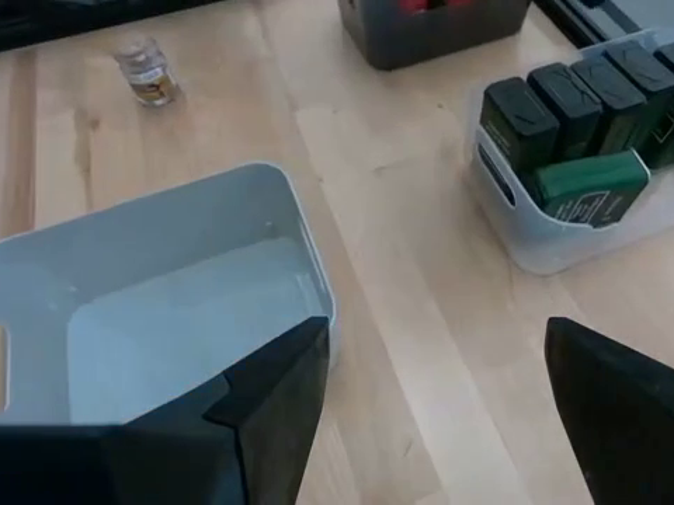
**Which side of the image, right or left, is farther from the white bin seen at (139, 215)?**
right

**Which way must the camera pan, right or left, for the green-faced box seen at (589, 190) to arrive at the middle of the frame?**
right

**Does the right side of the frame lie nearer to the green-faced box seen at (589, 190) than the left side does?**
yes

